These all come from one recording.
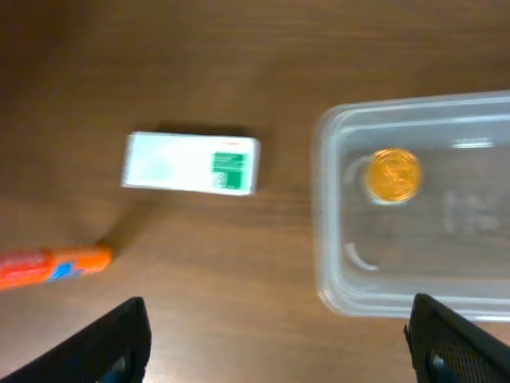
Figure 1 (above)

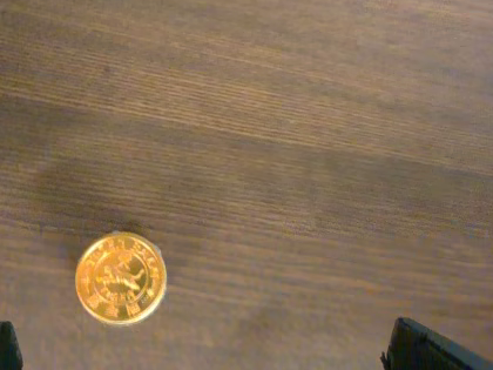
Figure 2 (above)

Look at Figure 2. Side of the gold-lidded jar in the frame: left.
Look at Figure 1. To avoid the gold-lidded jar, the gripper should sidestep left.
